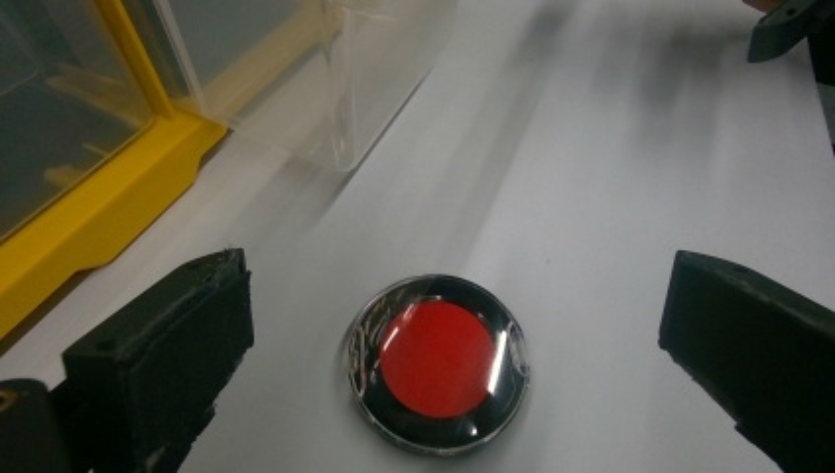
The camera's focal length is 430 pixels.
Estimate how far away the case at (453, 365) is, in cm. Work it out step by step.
Actual size ≈ 6.2 cm
Edge pixels: (349, 365), (528, 365)
Size in the image = 528 - 349 = 179 px
Distance from the camera = focal length * actual size / size in the image = 430 * 6.2 / 179 = 14.9 cm
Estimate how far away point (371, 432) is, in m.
0.138
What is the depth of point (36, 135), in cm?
14.1
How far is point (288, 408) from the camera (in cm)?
14.1
